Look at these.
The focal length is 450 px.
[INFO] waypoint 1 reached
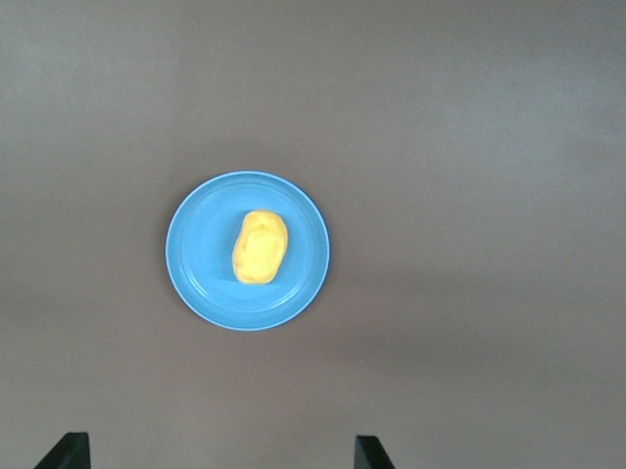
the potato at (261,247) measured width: 2.3 inches.
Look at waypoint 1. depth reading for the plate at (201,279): 22.3 inches.
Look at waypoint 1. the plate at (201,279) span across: 7.9 inches.
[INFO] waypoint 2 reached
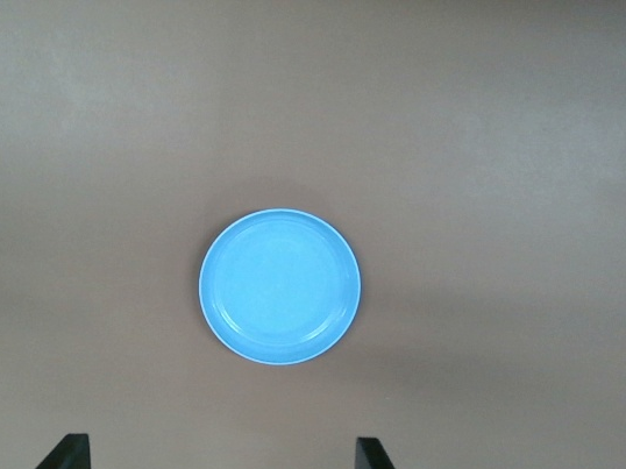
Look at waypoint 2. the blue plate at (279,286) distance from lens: 22.3 inches.
